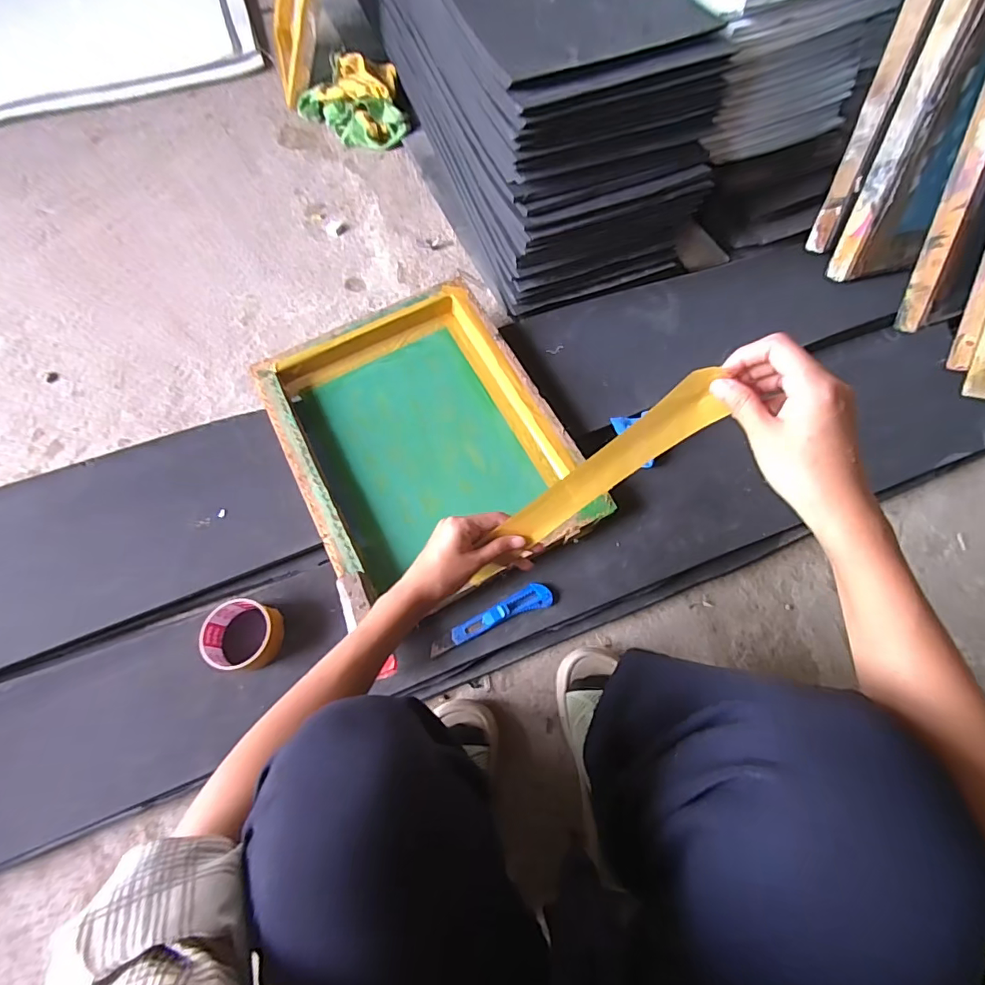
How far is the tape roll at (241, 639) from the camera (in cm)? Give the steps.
Edges: (199, 634), (284, 634)
Physical size ≈ 10.6 cm
Apparent size = 284 - 199 = 85 px
Focal length ≈ 480 px
Depth = focal length × physical size / apparent size = 480 × 10.6 / 85 = 59.9 cm
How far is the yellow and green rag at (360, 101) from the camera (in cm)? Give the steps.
Edges: (297, 111), (404, 111)
Physical size ≈ 24.2 cm
Apparent size = 404 - 297 = 107 px
Depth = focal length × physical size / apparent size = 480 × 24.2 / 107 = 108.6 cm
